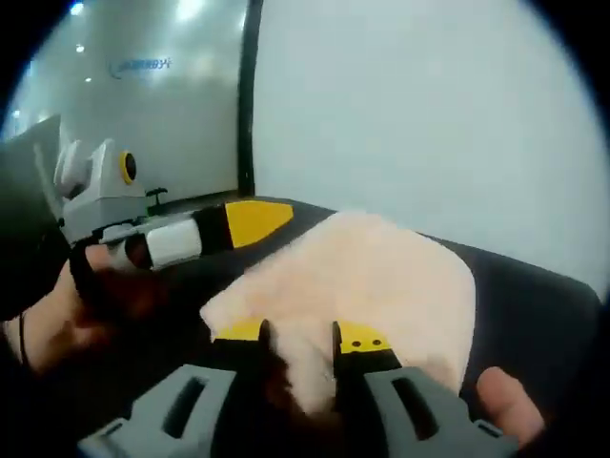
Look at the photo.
**Question:** Determine the distance from the spot at (317, 204) to the spot at (296, 59).
1. 49.8 centimeters 2. 24.8 centimeters
**Answer:** 1

**Question:** How far off is the spot at (372, 110) from whoever took this picture?
1. 4.4 centimeters 2. 40.0 centimeters 3. 9.2 centimeters 4. 19.2 centimeters
**Answer:** 2

**Question:** Quick sanity check: the spot at (317, 204) more than 30 centimeters out from the camera?
1. Yes 2. No
**Answer:** 1

**Question:** depth from camera for the spot at (339, 93)
1. 44.2 centimeters 2. 22.8 centimeters 3. 85.7 centimeters 4. 166.3 centimeters
**Answer:** 1

**Question:** Which of these is closer to the viewer: the spot at (296, 59) or the spot at (414, 156)?
1. the spot at (296, 59) 2. the spot at (414, 156)
**Answer:** 2

**Question:** Tell me the distance between the spot at (235, 164) and the spot at (372, 110).
1. 104.7 centimeters 2. 322.3 centimeters 3. 59.7 centimeters 4. 183.7 centimeters
**Answer:** 3

**Question:** the depth at the spot at (235, 164)?
1. 128.8 centimeters 2. 79.0 centimeters
**Answer:** 2

